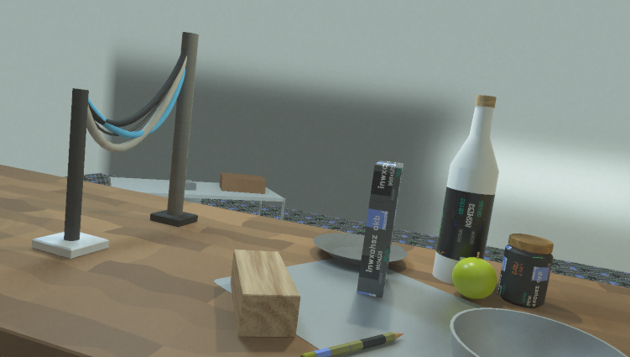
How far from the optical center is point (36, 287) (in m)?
0.54

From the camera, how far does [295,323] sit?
0.50 meters

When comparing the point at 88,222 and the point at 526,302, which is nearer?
the point at 526,302

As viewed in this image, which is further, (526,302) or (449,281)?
(449,281)

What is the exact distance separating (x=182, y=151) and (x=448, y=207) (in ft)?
1.61

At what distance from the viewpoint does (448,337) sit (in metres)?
0.55

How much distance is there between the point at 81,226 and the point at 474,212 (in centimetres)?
65.3

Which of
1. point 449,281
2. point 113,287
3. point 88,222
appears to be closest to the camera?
point 113,287

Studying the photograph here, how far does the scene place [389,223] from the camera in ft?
2.06

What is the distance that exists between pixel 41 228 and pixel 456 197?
2.199 ft

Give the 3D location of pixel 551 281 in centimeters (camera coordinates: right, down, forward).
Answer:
(42.0, 18.3, 82.0)

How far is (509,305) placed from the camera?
2.222ft

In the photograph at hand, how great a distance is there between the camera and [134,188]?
1780 mm

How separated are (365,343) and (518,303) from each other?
30.6cm

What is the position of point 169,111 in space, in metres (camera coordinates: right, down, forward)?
(-0.260, -0.120, 0.832)

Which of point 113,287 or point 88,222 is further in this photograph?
point 88,222

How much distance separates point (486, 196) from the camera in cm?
71.8

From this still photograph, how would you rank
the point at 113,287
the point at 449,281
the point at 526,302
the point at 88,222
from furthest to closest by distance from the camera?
the point at 88,222, the point at 449,281, the point at 526,302, the point at 113,287

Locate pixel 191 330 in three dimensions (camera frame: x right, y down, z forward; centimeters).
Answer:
(-12.9, 15.8, 48.8)

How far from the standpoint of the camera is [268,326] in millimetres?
489

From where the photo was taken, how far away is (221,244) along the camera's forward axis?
796 mm

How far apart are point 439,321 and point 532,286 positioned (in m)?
0.17

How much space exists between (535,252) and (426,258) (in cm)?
23.9
